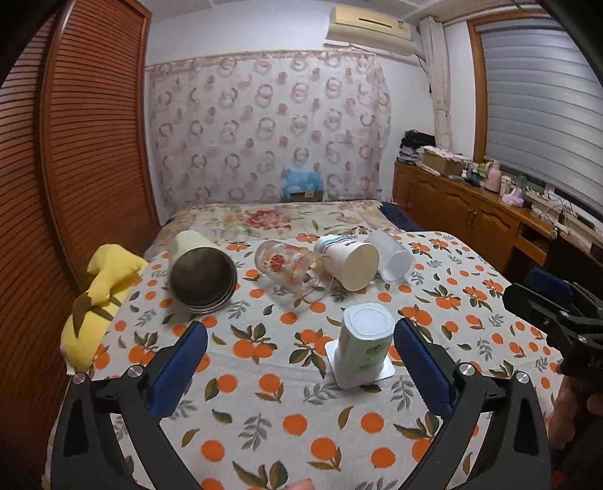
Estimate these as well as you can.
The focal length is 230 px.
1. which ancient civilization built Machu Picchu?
The Inca built Machu Picchu in the 15th century.
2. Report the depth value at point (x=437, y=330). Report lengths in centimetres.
24.7
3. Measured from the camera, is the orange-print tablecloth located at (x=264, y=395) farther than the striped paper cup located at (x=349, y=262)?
No
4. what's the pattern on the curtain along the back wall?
It has a repeating pattern of ring shapes on a pale background.
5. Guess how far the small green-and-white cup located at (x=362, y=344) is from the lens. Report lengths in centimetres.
16.6
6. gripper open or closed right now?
It's open.
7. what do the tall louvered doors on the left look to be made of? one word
Wood
